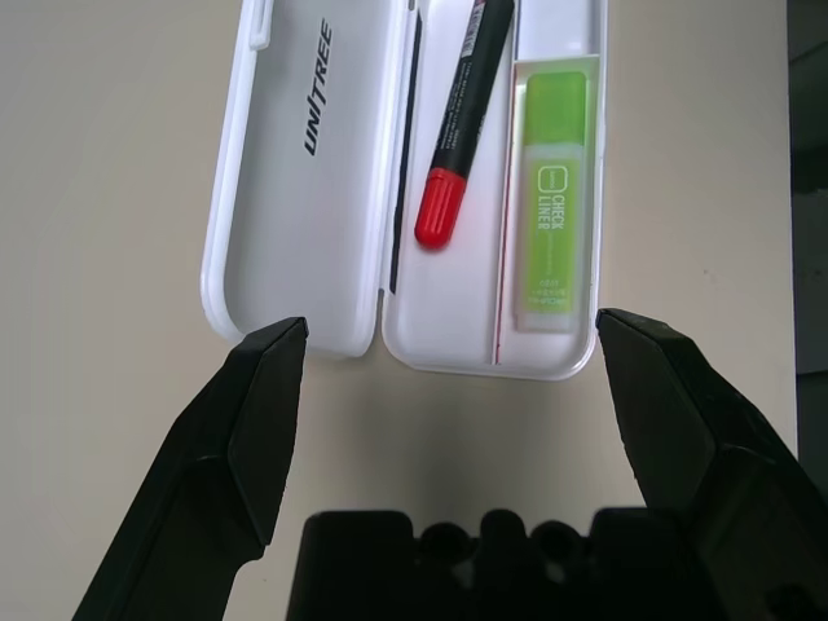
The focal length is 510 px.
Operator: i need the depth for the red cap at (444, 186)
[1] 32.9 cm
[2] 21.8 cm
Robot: 2
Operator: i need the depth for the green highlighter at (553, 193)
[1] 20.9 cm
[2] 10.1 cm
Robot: 1
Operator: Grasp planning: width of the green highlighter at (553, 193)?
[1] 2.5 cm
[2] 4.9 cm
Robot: 1
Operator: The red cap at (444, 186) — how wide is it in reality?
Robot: 1.5 cm
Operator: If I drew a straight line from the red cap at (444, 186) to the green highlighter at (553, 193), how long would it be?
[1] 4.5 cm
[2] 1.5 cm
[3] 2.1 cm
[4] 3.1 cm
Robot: 1
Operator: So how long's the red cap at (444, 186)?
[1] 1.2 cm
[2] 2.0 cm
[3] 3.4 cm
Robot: 3
